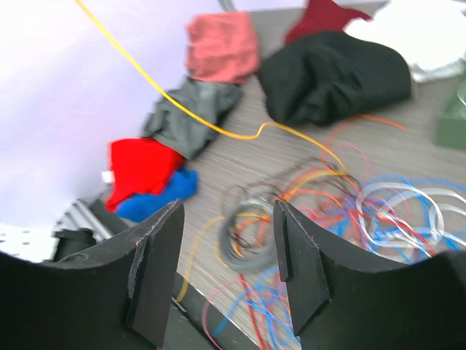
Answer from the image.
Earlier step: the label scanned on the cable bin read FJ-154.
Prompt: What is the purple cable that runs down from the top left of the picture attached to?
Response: The cable running down from the top left is yellow, not purple, and it leads into the tangle of cables, so I can't see what it's attached to.

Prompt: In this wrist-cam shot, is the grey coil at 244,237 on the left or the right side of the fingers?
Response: right

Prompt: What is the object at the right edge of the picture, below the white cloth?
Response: It is a green box-like object, only partly in view.

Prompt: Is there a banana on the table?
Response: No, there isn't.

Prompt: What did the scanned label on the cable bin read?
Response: FJ-154

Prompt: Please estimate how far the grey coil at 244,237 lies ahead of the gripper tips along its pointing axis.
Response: 5.5 inches

